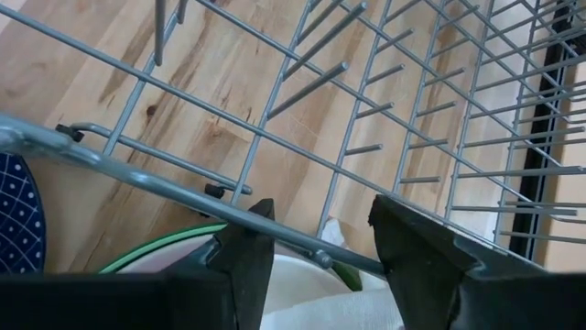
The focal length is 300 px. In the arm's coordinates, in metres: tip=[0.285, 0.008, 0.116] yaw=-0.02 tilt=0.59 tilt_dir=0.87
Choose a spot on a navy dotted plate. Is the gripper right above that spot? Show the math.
Navy dotted plate: at (18, 225)
Going straight down, the gripper lands at: (242, 202)
Error right in the picture: about -0.127 m
Error up in the picture: about -0.010 m
Picture right, in the arm's axes = (cos(yaw), sin(yaw)) = (cos(-0.02), sin(-0.02)) = (1.000, -0.020)
Picture up, in the arm's axes = (-sin(yaw), cos(yaw)) = (0.020, 1.000)
Move = error right * picture right + error up * picture up = -0.127 * (1.000, -0.020) + (-0.010) * (0.020, 1.000) = (-0.127, -0.007) m
Target = tip + move = (0.285, 0.008) + (-0.127, -0.007) = (0.158, 0.001) m
Distance to move = sqrt((-0.127)^2 + (-0.007)^2) = 0.127 m
Lined up (within 0.02 m)? 0.127 >= 0.02, so no
